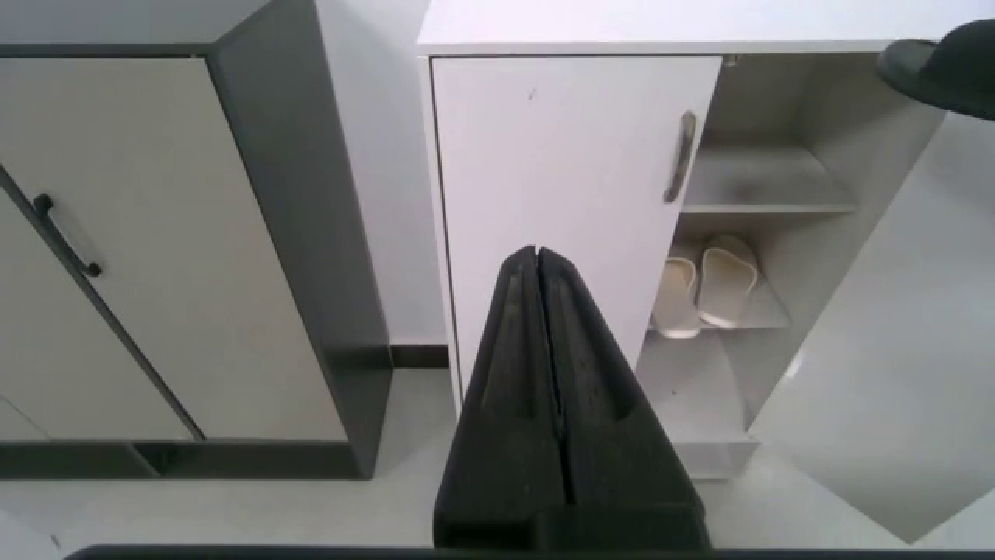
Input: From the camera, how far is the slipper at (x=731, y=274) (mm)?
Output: 785 millimetres
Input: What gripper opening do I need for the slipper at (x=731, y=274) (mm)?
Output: 79 millimetres
